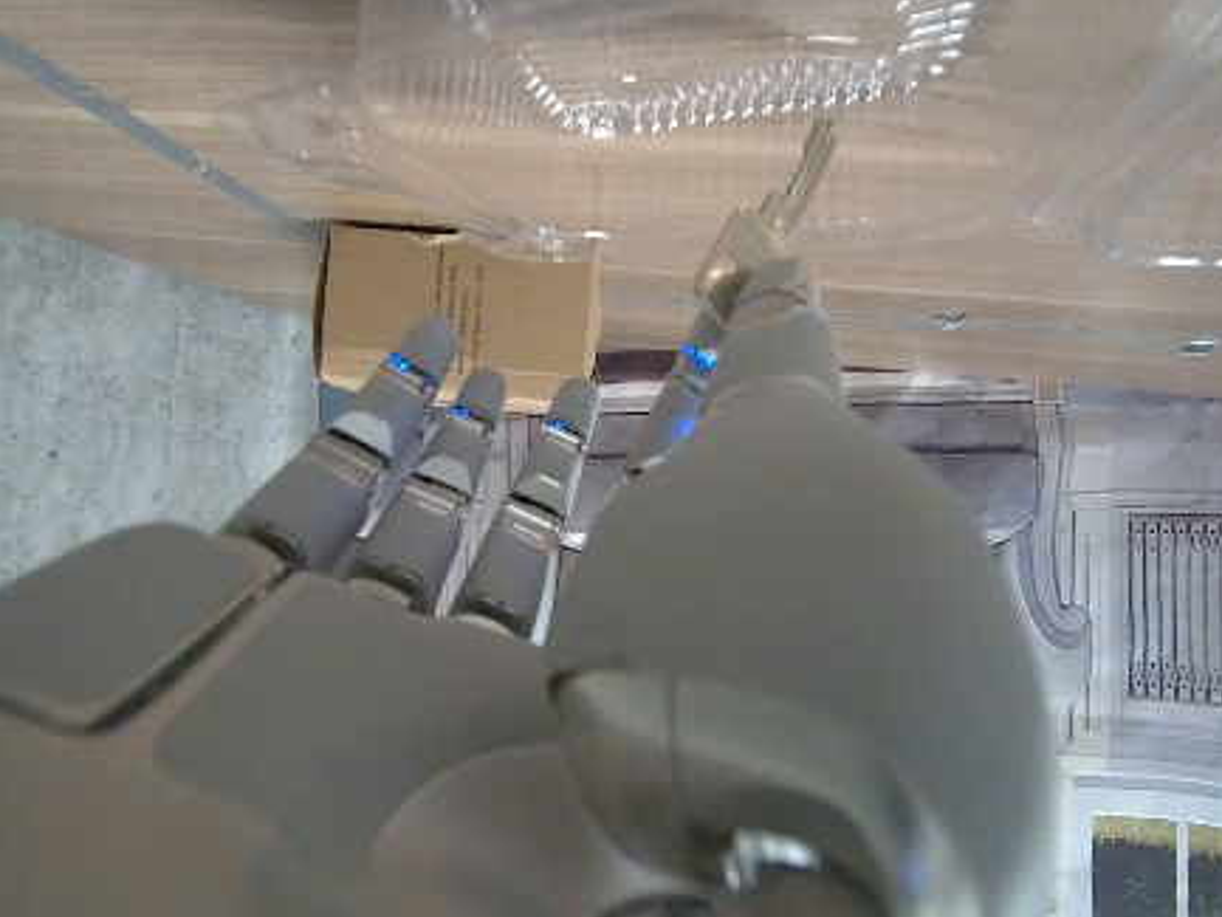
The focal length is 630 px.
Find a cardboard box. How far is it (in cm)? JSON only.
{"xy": [520, 308], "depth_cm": 34.9}
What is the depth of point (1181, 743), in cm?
68.5
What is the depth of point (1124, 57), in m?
0.152
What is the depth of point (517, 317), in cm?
34.9
